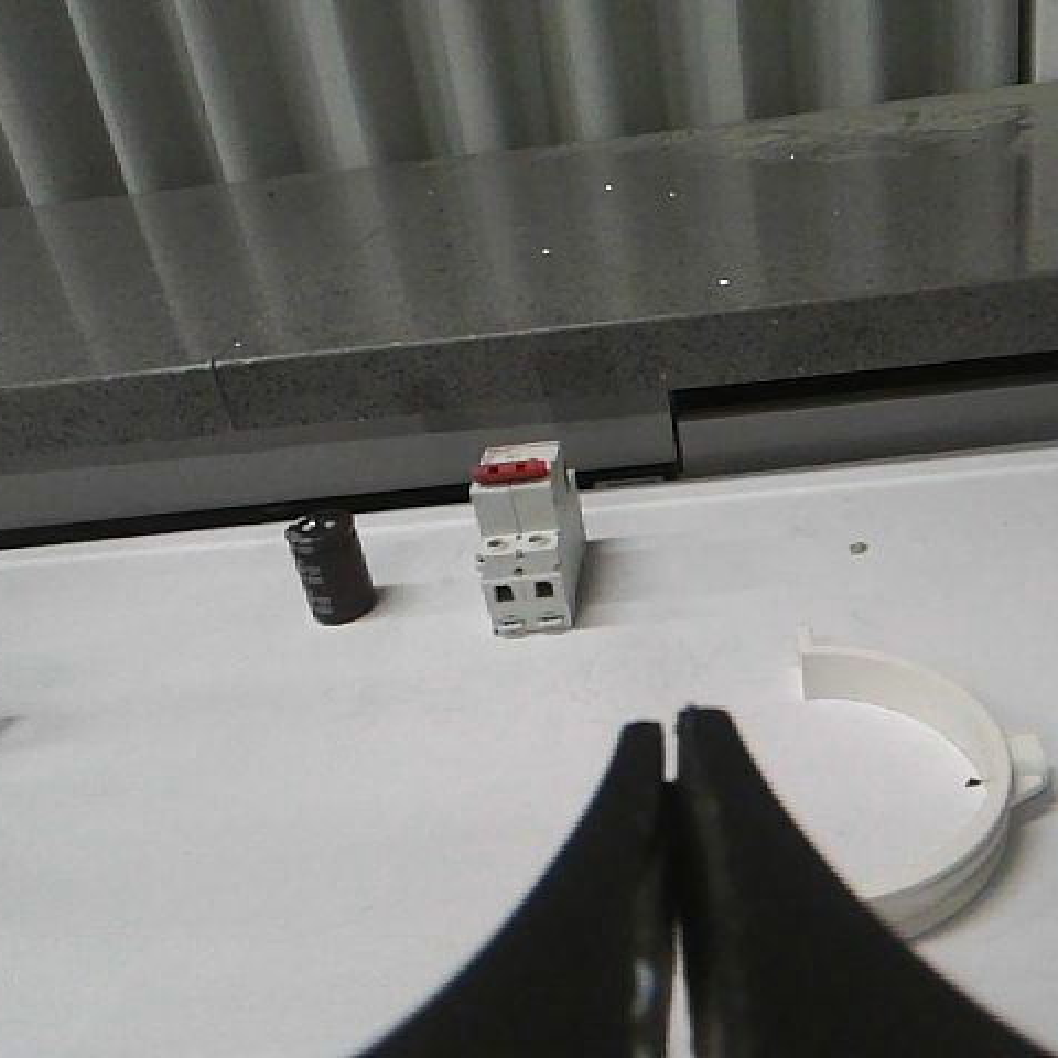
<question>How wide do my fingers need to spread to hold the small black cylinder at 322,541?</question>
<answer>29 mm, roughly.</answer>
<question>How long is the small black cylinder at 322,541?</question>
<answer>It's about 51 mm long.</answer>
